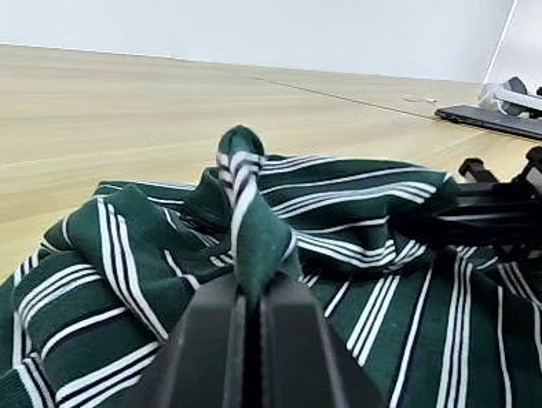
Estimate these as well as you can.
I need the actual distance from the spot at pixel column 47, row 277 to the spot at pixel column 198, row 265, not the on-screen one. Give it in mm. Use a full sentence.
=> The actual distance between the spot at pixel column 47, row 277 and the spot at pixel column 198, row 265 is close to 58 mm.
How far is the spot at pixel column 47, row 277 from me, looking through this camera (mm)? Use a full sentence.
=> Looking through the camera, the spot at pixel column 47, row 277 is about 140 mm away.
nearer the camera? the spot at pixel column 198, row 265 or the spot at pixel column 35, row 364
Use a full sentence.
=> The spot at pixel column 198, row 265 and the spot at pixel column 35, row 364 differ in depth, and the closer of them is the spot at pixel column 35, row 364.
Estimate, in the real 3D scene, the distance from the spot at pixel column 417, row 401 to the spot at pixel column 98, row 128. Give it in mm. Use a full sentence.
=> Going straight from the spot at pixel column 417, row 401 to the spot at pixel column 98, row 128 covers 360 mm.
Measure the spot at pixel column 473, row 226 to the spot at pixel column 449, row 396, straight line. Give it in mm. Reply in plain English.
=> Straight-line distance, the spot at pixel column 473, row 226 to the spot at pixel column 449, row 396: 103 mm.
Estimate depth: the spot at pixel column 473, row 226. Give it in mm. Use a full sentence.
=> The estimated depth of the spot at pixel column 473, row 226 from the camera is 232 mm.
